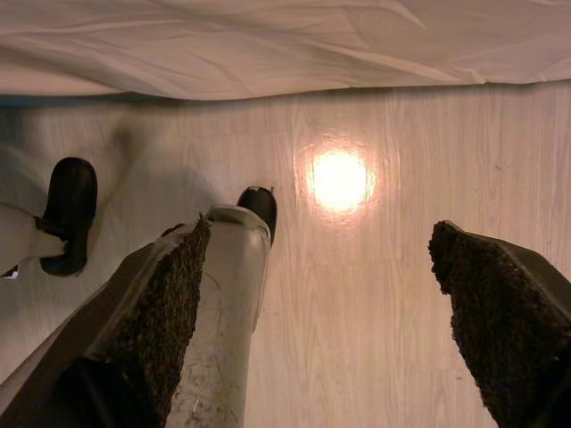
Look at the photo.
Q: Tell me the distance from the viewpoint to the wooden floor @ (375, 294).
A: ~67.0 centimeters
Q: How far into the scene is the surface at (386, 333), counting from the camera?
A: ~68.3 centimeters
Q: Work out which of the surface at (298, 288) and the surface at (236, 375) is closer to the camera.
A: the surface at (236, 375)
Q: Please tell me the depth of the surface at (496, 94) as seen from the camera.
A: ~63.1 centimeters
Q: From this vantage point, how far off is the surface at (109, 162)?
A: ~61.3 centimeters
